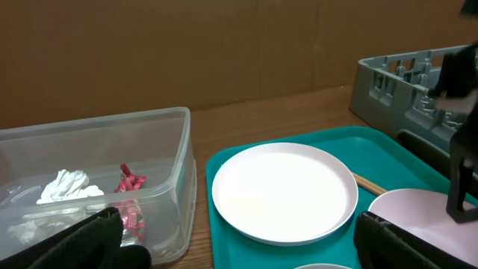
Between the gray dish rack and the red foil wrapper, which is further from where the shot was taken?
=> gray dish rack
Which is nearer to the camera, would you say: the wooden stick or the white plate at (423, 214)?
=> white plate
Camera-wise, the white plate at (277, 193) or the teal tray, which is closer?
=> white plate
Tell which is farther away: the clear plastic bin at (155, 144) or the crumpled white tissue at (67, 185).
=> clear plastic bin
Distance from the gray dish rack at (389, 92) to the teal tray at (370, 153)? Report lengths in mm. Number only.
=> 117
